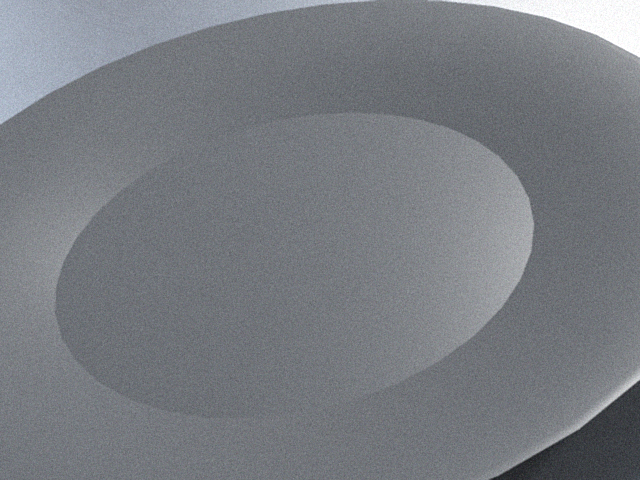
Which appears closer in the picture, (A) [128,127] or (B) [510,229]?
(B) [510,229]

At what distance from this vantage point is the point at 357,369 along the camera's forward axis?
1.137 ft

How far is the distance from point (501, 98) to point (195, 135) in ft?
0.36

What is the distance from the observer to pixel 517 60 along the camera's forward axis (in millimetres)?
442

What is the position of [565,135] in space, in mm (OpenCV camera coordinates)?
(79, -34, 407)

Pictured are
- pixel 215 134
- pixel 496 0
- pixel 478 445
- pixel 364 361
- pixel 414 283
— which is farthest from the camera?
pixel 496 0

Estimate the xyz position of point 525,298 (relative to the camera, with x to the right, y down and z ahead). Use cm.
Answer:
(5.8, 1.6, 35.4)

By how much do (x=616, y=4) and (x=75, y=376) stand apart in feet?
0.85

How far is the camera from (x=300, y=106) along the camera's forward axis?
46.2 cm

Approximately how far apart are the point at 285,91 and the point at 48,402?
0.17 meters

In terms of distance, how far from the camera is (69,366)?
369 millimetres

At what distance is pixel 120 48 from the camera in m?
0.54

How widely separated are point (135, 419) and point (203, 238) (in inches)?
3.27

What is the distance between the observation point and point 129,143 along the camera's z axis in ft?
1.50

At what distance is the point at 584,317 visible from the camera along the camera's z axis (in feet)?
1.10

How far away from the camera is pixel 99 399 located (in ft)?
1.16

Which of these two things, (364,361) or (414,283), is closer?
(364,361)

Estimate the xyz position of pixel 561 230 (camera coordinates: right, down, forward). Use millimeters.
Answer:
(72, -3, 374)

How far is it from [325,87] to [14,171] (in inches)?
4.57

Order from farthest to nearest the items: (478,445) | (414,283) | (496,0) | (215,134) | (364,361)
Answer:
(496,0) > (215,134) > (414,283) > (364,361) > (478,445)

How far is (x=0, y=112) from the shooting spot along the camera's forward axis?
1.681ft

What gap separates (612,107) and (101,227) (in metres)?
0.17
